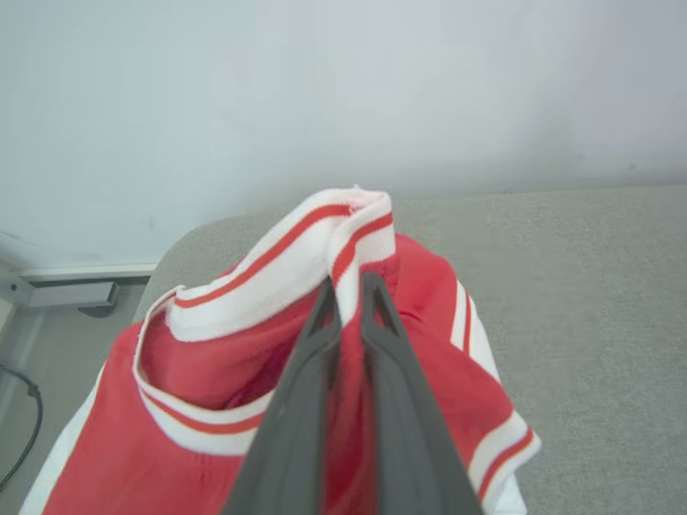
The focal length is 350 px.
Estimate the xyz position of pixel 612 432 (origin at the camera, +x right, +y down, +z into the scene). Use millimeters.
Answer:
(162, 105, 196)

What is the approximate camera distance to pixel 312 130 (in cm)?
40.6

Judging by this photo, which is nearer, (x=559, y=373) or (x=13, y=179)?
(x=559, y=373)

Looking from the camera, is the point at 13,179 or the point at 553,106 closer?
the point at 553,106

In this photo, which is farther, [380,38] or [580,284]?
[380,38]

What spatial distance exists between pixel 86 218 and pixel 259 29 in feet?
1.228

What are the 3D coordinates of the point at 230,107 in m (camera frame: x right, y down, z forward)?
(-0.122, -0.162, 0.381)

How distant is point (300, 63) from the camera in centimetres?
34.8

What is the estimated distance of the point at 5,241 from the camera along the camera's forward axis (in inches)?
20.90

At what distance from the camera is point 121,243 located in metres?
0.546

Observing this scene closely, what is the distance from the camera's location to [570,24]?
32.5 centimetres

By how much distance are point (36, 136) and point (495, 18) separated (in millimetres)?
507

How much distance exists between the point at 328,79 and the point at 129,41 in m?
0.189

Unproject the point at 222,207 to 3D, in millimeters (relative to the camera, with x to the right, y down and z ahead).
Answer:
(-169, -71, 493)

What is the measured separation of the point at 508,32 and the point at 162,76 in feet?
1.122

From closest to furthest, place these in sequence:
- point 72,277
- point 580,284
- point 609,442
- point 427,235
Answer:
point 609,442 → point 580,284 → point 427,235 → point 72,277

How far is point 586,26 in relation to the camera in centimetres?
32.6

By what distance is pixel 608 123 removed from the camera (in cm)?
40.9

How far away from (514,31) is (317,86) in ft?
0.647

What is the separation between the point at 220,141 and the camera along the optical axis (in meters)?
0.412

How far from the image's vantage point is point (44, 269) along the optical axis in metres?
0.591

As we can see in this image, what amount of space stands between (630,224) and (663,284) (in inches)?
2.53

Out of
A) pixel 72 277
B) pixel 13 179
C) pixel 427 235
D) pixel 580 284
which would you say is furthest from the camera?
pixel 72 277
